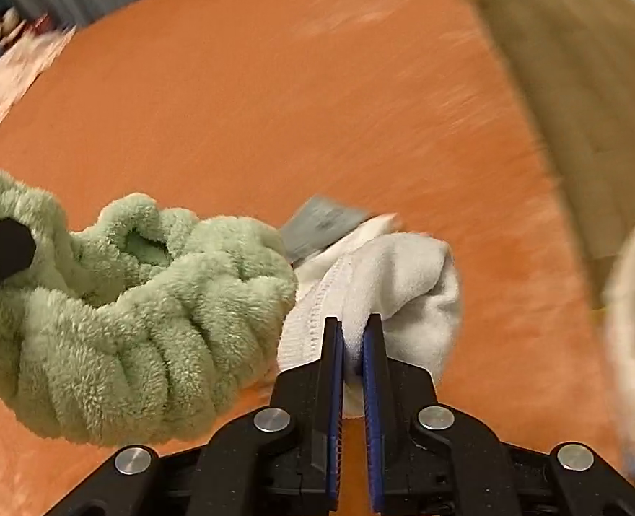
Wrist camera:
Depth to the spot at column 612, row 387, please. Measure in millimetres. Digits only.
244
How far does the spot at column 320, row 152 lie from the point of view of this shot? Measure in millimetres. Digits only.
494
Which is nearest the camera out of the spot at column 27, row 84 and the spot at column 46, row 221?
spot at column 46, row 221
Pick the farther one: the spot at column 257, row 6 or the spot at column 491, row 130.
spot at column 257, row 6
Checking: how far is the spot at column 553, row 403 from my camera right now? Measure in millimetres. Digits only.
266
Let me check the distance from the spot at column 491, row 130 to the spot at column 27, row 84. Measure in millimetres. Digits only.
1623
